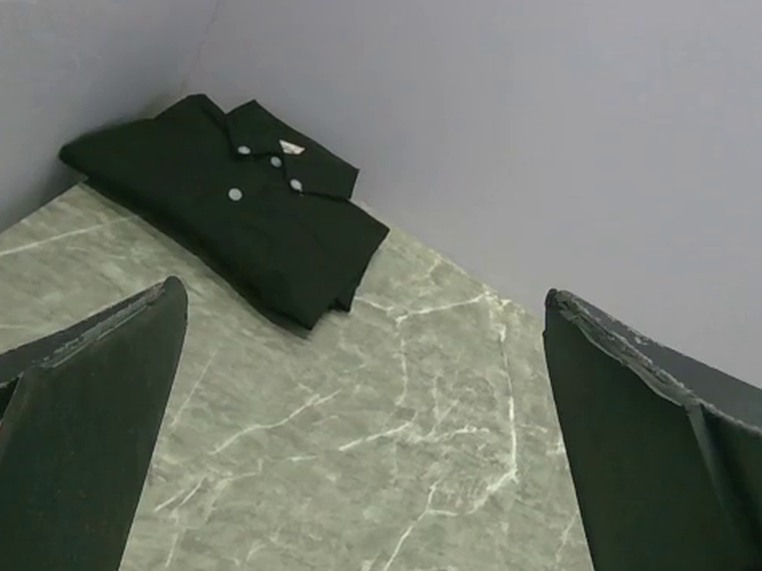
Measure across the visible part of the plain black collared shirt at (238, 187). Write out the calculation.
True size ≈ 26.4 cm
Edges: (147, 120), (360, 276)
Apparent size = √((360 - 147)² + (276 - 120)²) = 264 px
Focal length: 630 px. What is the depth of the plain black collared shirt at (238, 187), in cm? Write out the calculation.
Distance = focal length × true size / apparent size = 630 × 26.4 / 264 = 63.0 cm
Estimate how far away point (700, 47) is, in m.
0.61
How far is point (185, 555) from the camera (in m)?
0.38
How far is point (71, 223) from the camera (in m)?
0.52
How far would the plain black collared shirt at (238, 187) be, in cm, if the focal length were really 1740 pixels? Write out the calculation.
Distance = focal length × true size / apparent size = 1740 × 26.4 / 264 = 174.0 cm
